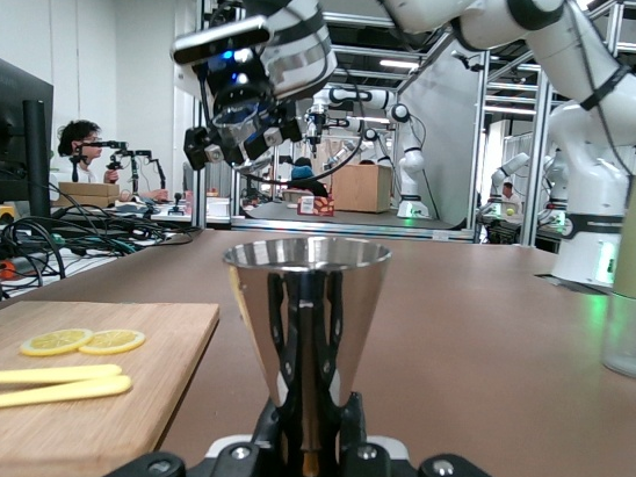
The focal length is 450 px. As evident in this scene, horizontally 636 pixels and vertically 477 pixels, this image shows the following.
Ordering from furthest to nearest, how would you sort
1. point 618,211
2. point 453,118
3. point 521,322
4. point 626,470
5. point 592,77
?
point 453,118 → point 618,211 → point 592,77 → point 521,322 → point 626,470

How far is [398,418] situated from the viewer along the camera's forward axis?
34.5 cm

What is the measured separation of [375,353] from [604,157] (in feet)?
2.243

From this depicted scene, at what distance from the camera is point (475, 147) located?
7.172ft

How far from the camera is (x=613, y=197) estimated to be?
84.3cm

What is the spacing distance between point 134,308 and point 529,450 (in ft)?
1.478

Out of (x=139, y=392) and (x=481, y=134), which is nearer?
(x=139, y=392)

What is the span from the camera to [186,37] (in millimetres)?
463

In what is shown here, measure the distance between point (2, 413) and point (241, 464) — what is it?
10.66 inches

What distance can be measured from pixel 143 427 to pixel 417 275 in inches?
29.31

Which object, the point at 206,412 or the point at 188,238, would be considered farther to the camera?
the point at 188,238

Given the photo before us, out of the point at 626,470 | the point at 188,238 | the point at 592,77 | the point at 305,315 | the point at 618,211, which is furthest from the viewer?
the point at 188,238

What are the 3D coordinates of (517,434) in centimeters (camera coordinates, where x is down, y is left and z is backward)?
(14.8, -15.0, -32.6)

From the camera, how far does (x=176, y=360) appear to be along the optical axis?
1.302 feet

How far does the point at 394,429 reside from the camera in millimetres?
329

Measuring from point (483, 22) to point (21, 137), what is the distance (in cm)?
104.7

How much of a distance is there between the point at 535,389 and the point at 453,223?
7.099ft

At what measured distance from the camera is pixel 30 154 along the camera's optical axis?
1.051m

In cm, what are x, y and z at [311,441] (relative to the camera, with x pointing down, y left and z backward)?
(5.5, 0.2, -12.1)

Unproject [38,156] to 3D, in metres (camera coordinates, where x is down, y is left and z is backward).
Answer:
(-0.188, 0.637, -1.061)

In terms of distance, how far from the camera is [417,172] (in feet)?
9.167

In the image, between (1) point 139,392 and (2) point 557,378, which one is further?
(2) point 557,378

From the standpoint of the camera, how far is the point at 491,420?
1.132 feet
